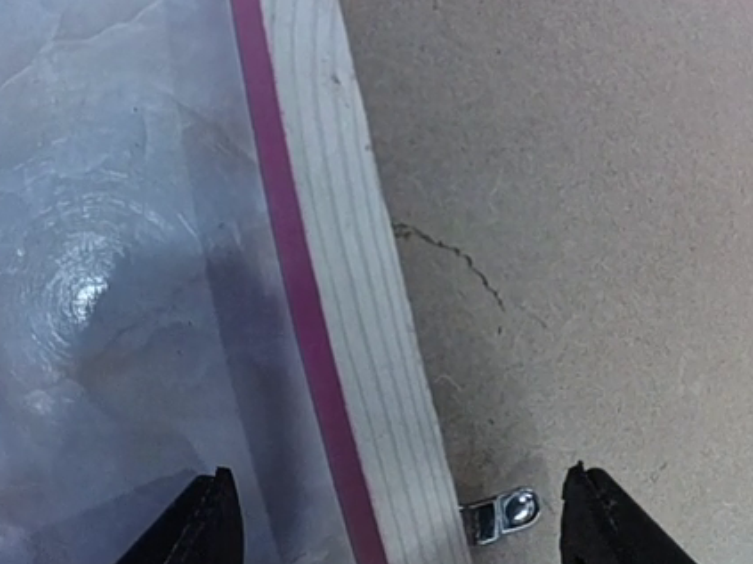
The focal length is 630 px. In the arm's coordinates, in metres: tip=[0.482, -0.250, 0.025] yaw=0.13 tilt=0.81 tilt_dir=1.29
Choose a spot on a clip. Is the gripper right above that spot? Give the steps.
Clip: pixel (506, 513)
Where the gripper would land: (398, 504)
Error right in the image ≈ 0.024 m
Error up in the image ≈ -0.006 m
Image right, in the arm's axes = (cos(yaw), sin(yaw)) = (cos(0.13), sin(0.13)) = (0.992, 0.130)
Image up, in the arm's axes = (-sin(yaw), cos(yaw)) = (-0.130, 0.992)
Move = error right · image right + error up · image up = 0.024 · (0.992, 0.130) + (-0.006) · (-0.130, 0.992) = (0.025, -0.003) m
New position = tip + move = (0.482, -0.250) + (0.025, -0.003) = (0.507, -0.253) m
Length of the move = √(0.025² + (-0.003)²) = 0.025 m
Lined up (within 0.02 m)? 0.025 ≥ 0.02, so no
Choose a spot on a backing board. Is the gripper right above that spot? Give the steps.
Backing board: pixel (657, 228)
Where the gripper would land: (398, 504)
Error right in the image ≈ 0.069 m
Error up in the image ≈ 0.051 m
Image right, in the arm's axes = (cos(yaw), sin(yaw)) = (cos(0.13), sin(0.13)) = (0.992, 0.130)
Image up, in the arm's axes = (-sin(yaw), cos(yaw)) = (-0.130, 0.992)
Move = error right · image right + error up · image up = 0.069 · (0.992, 0.130) + 0.051 · (-0.130, 0.992) = (0.062, 0.060) m
New position = tip + move = (0.482, -0.250) + (0.062, 0.060) = (0.544, -0.190) m
Length of the move = √(0.062² + 0.060²) = 0.086 m
Lined up (within 0.02 m)? 0.086 ≥ 0.02, so no
